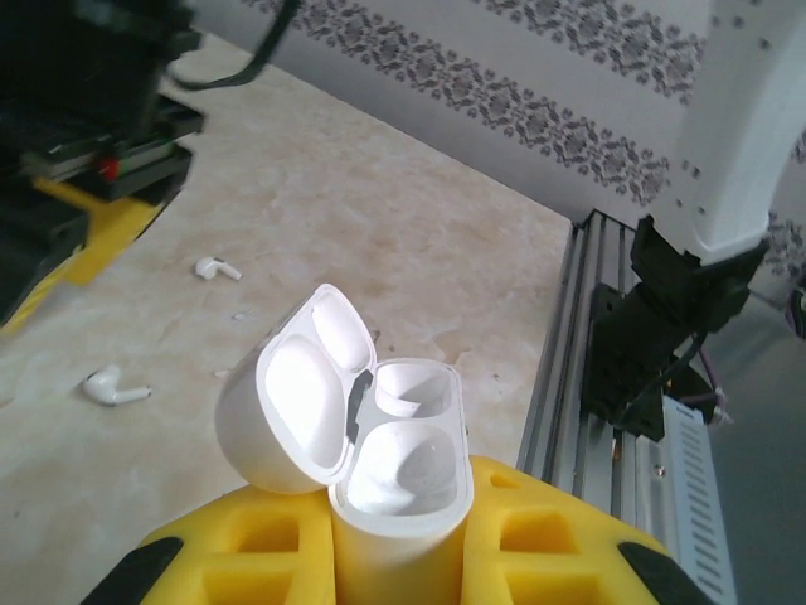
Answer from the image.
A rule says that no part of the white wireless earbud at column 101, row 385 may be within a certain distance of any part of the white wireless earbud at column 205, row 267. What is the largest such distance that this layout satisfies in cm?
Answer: 9.4 cm.
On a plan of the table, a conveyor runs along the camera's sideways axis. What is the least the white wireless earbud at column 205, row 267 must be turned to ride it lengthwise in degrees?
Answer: 17°.
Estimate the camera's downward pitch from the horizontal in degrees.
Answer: 38°.
